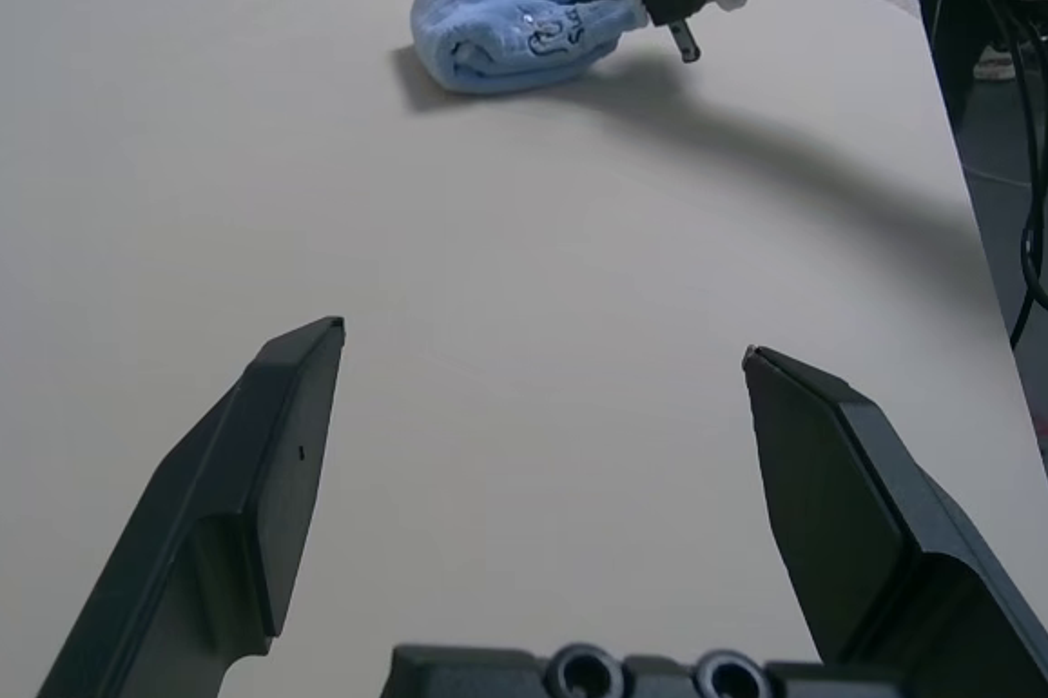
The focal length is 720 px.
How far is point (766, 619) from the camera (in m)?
0.23
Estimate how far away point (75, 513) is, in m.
0.26
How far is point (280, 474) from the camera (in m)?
0.09
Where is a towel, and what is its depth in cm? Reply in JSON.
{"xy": [515, 26], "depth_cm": 49.5}
